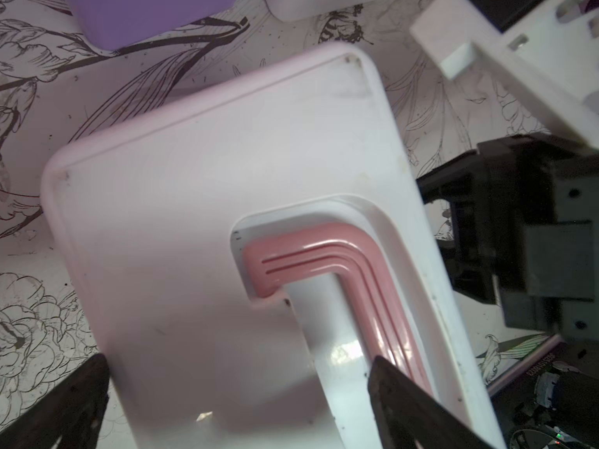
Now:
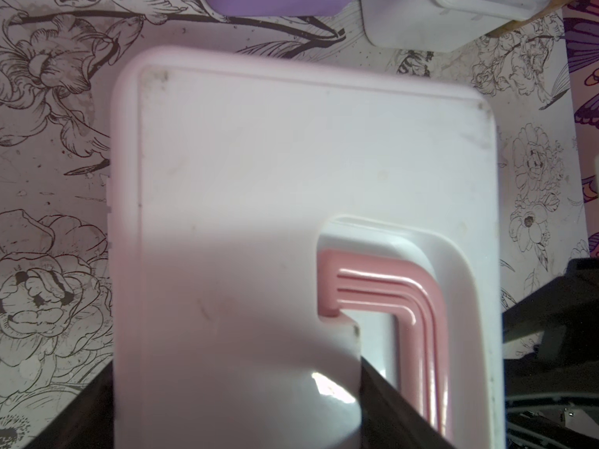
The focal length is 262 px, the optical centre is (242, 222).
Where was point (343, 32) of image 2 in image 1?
[245, 20]
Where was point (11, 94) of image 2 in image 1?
out of view
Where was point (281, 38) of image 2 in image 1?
[177, 50]
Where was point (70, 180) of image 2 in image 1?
[1, 242]
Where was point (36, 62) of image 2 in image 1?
out of view
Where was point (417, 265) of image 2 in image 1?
moved
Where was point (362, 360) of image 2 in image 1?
moved
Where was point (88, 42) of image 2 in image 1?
out of view
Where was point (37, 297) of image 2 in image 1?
out of view
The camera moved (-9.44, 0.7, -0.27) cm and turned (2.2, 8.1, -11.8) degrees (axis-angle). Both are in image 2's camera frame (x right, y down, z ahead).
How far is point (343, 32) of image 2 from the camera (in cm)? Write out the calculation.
Same point in image 1: (245, 20)
Lens distortion: small, but non-square pixels can throw off triangulation
Depth by eye ~ 25.2 cm
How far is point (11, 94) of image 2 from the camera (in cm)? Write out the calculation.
Same point in image 1: out of view, so can't triangulate
Depth by eye ~ 16.1 cm
